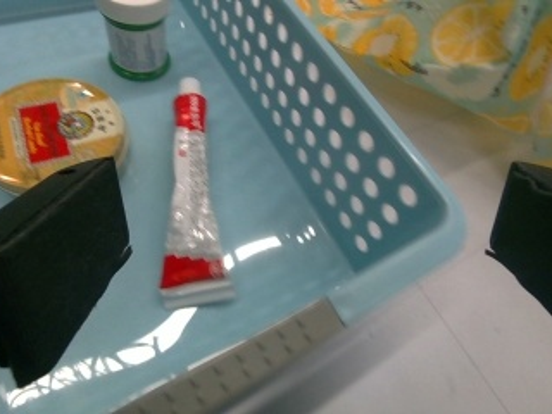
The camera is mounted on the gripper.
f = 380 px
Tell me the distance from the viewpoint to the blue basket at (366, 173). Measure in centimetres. I'd estimate 16.8 cm.
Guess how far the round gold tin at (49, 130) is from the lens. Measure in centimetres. About 19.1 cm from the camera.
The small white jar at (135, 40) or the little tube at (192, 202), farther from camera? That would be the small white jar.
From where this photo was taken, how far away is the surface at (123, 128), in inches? 7.8 in or so.
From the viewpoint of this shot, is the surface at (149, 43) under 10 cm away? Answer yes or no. no
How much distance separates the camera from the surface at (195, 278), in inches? About 7.0 in.
